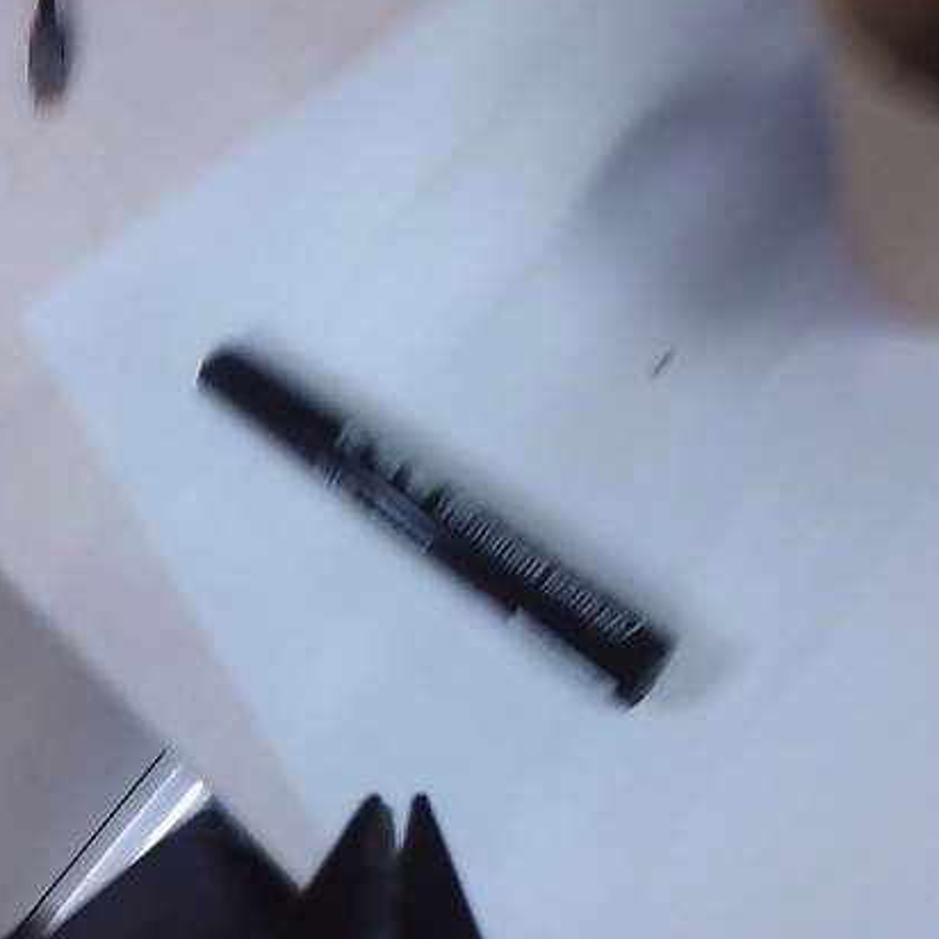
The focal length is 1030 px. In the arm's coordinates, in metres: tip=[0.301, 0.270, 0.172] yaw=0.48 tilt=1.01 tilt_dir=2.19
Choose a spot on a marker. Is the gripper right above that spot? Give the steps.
Marker: at (470, 541)
Where the gripper would land: (598, 864)
Offset right in the picture ≈ -0.027 m
Offset up in the picture ≈ 0.066 m
Picture right, in the arm's axes = (cos(yaw), sin(yaw)) = (cos(0.48), sin(0.48)) = (0.887, 0.462)
Picture up, in the arm's axes = (-sin(yaw), cos(yaw)) = (-0.462, 0.887)
Move = offset right × picture right + offset up × picture up = -0.027 × (0.887, 0.462) + 0.066 × (-0.462, 0.887) = (-0.054, 0.046) m
Goal = tip + move = (0.301, 0.270) + (-0.054, 0.046) = (0.247, 0.316) m
Distance to move = √((-0.054)² + 0.046²) = 0.071 m
Lined up (within 0.02 m)? 0.071 ≥ 0.02, so no
